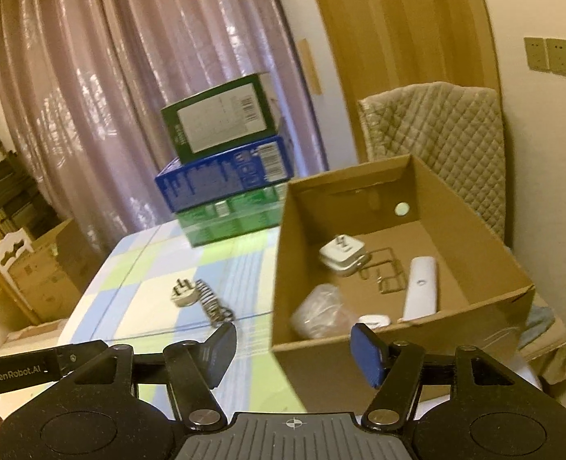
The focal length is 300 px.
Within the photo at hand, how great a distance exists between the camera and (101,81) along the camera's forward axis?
1330 millimetres

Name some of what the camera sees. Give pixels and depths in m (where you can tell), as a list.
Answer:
- white remote (420, 288): 0.355 m
- white charger (341, 255): 0.453 m
- wire clip (384, 269)
- clear bag (321, 312)
- adapter (183, 295): 0.503 m
- box (478, 267): 0.282 m

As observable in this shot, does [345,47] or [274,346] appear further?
[345,47]

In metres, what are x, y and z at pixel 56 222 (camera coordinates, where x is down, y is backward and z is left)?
(-0.093, -1.703, 1.582)

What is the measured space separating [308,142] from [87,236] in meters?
1.558

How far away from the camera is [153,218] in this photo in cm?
176.3

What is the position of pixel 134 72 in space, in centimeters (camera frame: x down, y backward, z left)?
(-82.8, -130.0, 76.6)

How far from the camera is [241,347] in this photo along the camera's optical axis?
395mm

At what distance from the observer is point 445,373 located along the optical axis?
0.076m

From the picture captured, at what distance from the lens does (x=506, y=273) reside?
8.49 inches

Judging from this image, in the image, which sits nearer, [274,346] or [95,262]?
[274,346]

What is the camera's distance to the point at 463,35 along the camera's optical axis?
61.1 cm

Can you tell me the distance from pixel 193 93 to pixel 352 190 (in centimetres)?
129.2

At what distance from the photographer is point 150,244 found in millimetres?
785

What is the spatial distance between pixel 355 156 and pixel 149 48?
1.233m

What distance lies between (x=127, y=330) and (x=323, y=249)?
0.388 meters

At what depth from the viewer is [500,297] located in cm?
17.7
